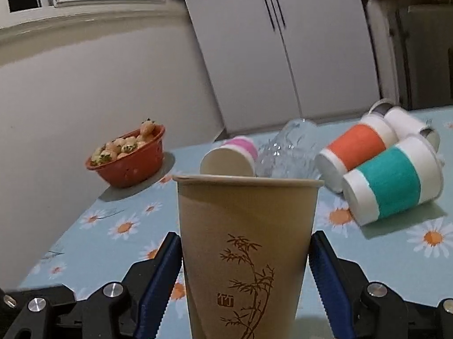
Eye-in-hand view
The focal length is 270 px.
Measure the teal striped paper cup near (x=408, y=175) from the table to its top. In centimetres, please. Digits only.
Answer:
6.8
